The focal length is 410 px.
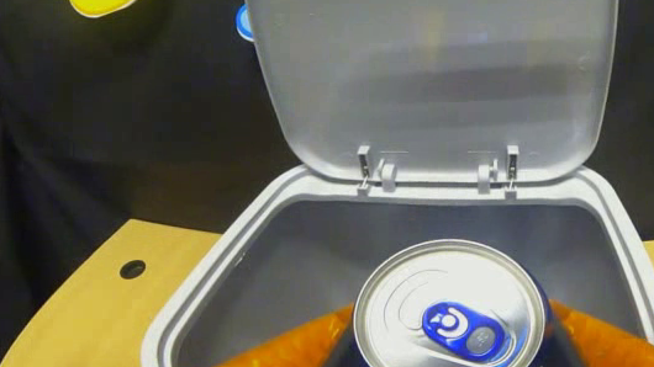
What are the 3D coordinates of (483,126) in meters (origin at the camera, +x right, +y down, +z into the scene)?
(0.082, -0.034, 0.194)

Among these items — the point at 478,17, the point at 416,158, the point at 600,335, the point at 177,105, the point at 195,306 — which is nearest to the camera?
the point at 600,335

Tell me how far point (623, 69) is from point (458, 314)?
39.6 cm

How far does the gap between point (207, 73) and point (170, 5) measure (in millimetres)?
126

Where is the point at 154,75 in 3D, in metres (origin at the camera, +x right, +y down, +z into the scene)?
(-0.288, -0.179, 0.567)

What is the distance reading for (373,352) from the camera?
12.5 centimetres

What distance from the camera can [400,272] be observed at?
0.14m

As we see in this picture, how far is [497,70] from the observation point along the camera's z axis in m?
0.17

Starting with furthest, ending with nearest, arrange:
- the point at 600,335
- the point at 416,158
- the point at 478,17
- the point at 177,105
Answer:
the point at 177,105
the point at 416,158
the point at 478,17
the point at 600,335

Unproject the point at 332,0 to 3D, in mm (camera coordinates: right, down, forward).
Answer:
(-2, -101, 175)

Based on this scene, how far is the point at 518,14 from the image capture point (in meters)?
0.15

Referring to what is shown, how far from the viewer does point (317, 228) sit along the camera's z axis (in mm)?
265

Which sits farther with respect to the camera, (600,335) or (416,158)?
(416,158)

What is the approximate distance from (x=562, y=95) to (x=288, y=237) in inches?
7.53

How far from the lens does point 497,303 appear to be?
121 millimetres

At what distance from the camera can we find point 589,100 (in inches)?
6.29

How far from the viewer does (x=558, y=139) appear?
0.18m

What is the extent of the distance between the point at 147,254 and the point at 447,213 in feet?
2.26

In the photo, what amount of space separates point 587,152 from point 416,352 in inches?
6.06

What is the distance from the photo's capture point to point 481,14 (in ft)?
0.51

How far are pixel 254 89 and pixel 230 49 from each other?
0.229 feet

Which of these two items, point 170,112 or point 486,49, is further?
point 170,112

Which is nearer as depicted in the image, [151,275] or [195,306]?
[195,306]
